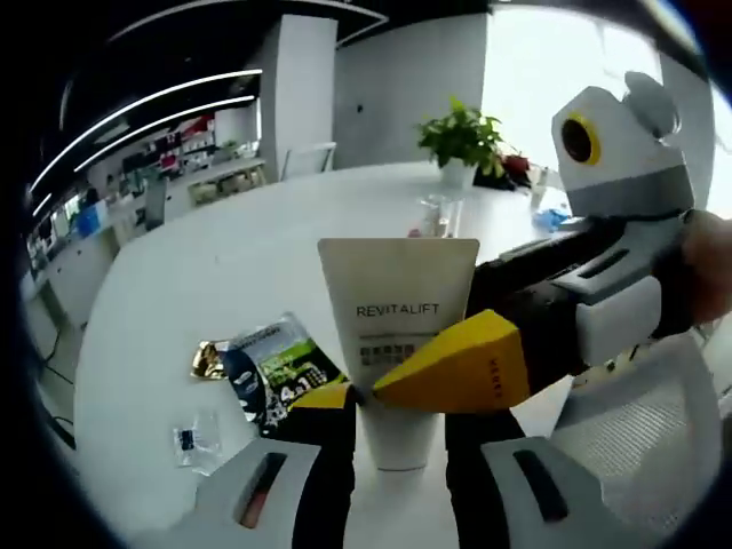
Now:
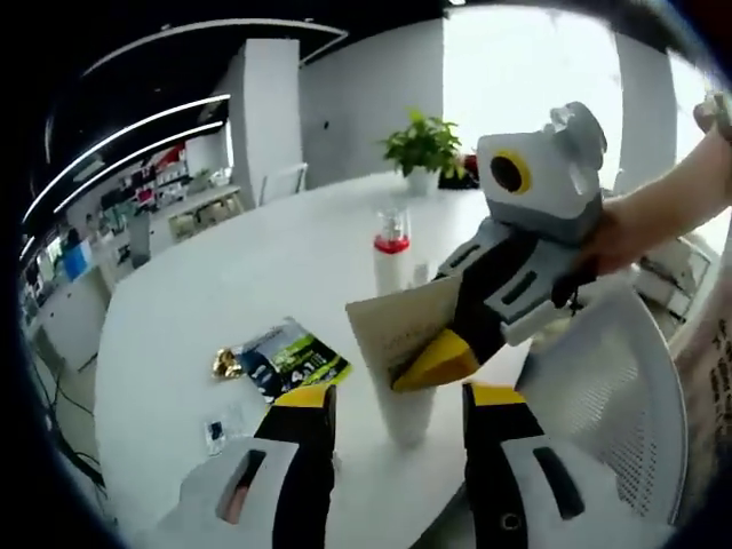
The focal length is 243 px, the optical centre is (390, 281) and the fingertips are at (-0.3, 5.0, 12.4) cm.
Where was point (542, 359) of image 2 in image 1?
[584, 403]
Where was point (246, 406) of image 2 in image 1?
[223, 417]
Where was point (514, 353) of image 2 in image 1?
[557, 391]
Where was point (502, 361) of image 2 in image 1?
[541, 401]
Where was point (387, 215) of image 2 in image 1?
[430, 203]
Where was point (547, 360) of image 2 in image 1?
[589, 405]
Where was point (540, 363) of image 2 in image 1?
[581, 406]
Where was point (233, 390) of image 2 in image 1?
[212, 395]
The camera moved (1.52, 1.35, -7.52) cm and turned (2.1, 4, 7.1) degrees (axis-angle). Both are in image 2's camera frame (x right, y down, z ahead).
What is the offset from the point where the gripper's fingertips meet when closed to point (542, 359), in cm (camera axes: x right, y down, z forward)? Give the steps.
Match in image 1: (584, 403)
Lens distortion: too large to triangulate
Depth by eye ≈ 25.9 cm
Right of the camera ≈ 19.8 cm
Down from the camera ≈ 10.1 cm
Offset = (right, down, depth) - fingertips = (19.8, 10.1, 25.9) - (-0.3, 5.0, 12.4) = (20.1, 5.1, 13.5) cm
Between the fingers? no
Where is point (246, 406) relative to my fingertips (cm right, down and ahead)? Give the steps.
Match in image 1: (223, 417)
Lens distortion: too large to triangulate
Depth by eye ≈ 23.2 cm
Right of the camera ≈ -17.9 cm
Down from the camera ≈ 15.5 cm
Offset = (right, down, depth) - fingertips = (-17.9, 15.5, 23.2) - (-0.3, 5.0, 12.4) = (-17.6, 10.5, 10.8) cm
Between the fingers? no
